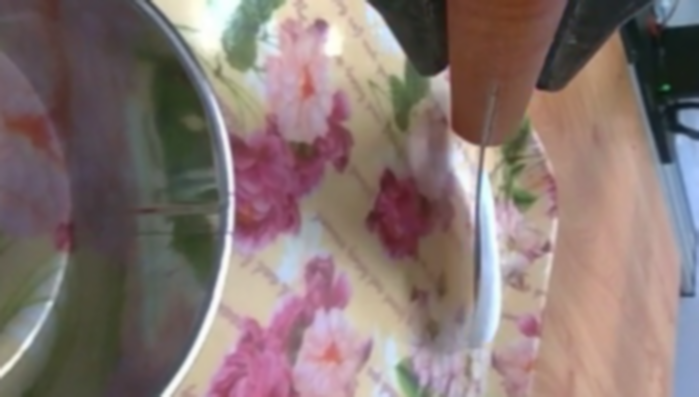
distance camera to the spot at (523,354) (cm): 33.5
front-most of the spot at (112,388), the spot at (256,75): spot at (112,388)
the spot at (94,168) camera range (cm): 14.6
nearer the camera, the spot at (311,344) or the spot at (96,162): spot at (96,162)
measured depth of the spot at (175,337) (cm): 12.8
